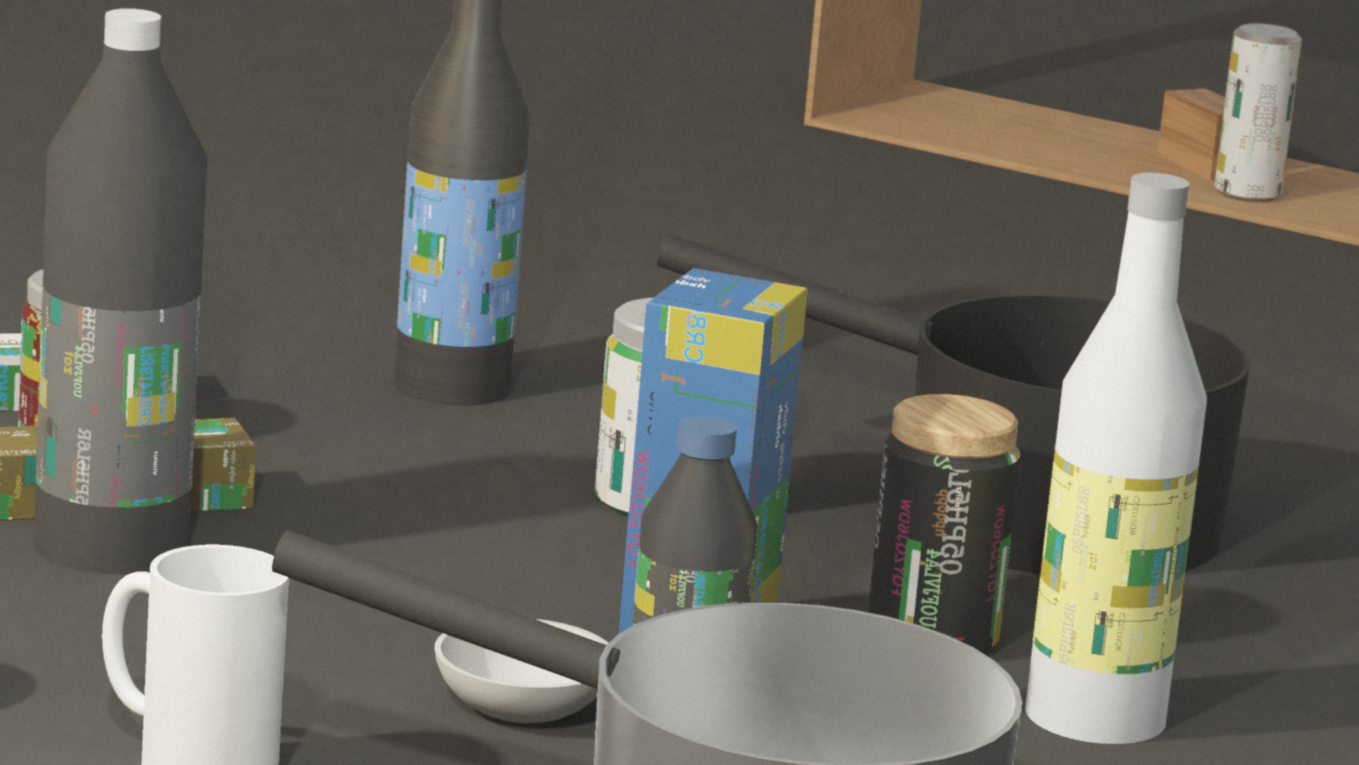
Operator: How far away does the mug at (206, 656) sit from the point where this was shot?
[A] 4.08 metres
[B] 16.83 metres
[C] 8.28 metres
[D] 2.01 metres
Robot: [D] 2.01 metres
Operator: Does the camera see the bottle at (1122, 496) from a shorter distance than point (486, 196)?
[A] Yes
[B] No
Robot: [A] Yes
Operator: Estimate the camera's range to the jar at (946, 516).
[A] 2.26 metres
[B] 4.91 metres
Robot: [A] 2.26 metres
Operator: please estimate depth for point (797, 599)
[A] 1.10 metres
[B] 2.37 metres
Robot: [B] 2.37 metres
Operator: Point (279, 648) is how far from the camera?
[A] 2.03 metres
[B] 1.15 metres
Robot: [A] 2.03 metres
